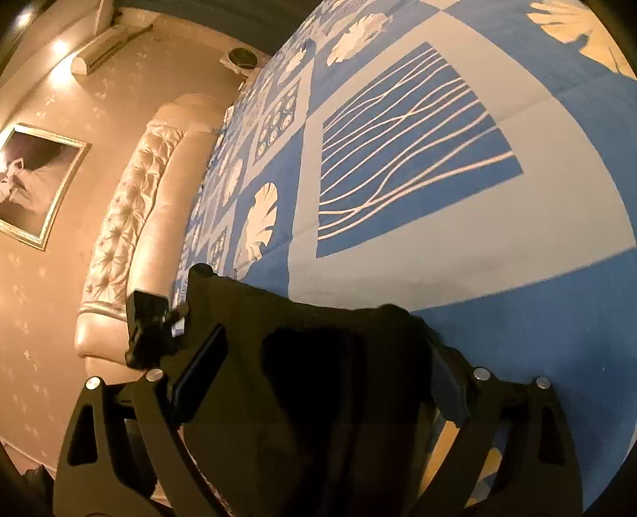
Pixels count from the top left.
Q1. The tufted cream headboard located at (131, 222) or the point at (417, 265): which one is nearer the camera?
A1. I'd say the point at (417, 265).

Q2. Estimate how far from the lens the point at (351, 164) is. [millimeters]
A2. Estimated at 180 mm.

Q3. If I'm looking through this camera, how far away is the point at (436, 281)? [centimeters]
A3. Close to 10.3 cm.

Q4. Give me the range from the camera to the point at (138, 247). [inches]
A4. 41.4 in, roughly.

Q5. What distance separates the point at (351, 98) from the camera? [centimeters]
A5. 20.9 cm.

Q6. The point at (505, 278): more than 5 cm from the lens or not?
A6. Yes

